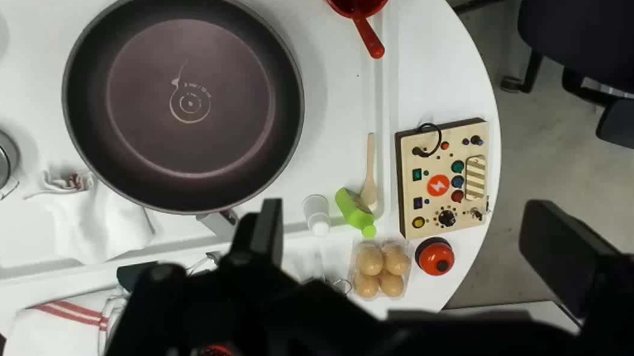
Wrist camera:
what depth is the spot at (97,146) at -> 60 centimeters
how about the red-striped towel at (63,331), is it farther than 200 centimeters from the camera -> no
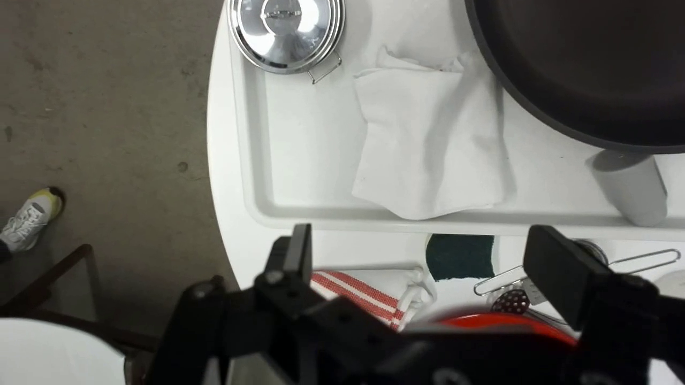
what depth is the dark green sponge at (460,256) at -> 41 centimeters
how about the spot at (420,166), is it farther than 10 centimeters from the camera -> yes
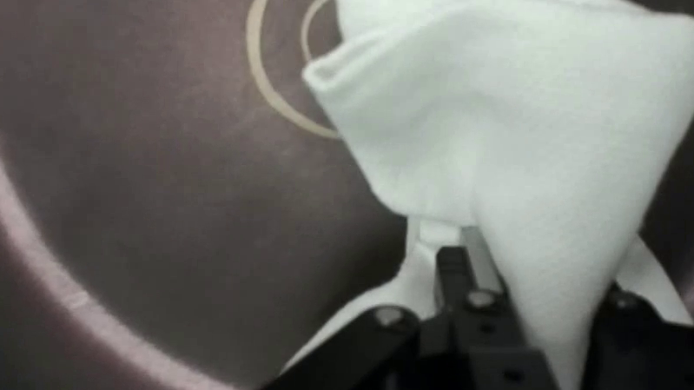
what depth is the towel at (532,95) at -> 13 centimeters
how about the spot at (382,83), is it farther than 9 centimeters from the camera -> yes
